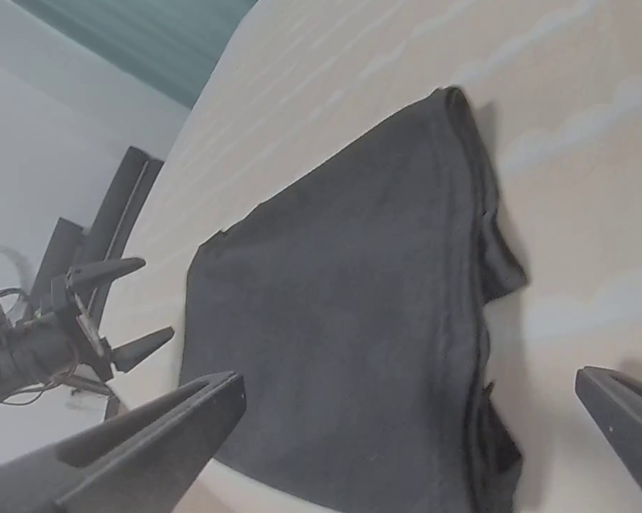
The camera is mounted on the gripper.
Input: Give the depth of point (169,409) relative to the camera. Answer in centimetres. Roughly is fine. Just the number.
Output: 8
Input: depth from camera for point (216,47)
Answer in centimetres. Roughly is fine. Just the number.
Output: 202
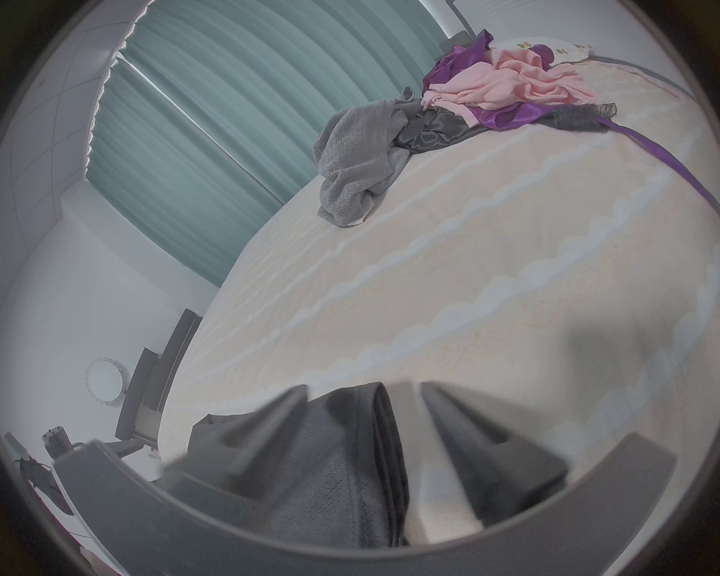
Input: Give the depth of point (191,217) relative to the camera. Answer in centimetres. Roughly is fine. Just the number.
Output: 149
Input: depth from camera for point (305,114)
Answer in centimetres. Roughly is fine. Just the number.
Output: 101
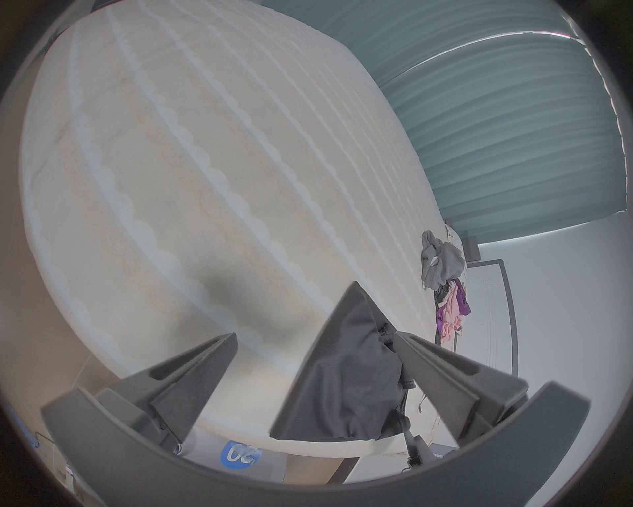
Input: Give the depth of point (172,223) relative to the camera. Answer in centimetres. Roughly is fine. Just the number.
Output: 10
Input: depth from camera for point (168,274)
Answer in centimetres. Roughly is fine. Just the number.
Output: 10
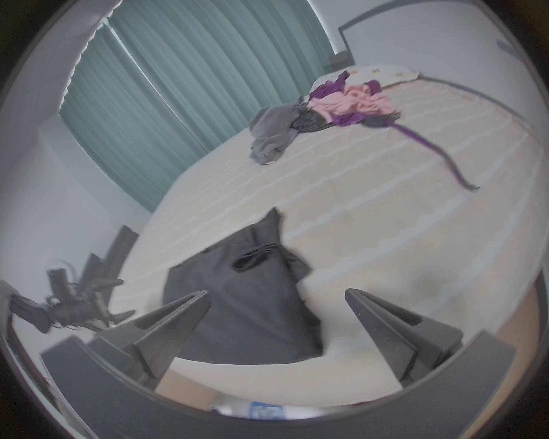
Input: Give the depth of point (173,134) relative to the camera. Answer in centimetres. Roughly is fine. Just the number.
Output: 134
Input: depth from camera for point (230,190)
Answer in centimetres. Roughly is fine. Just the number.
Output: 42
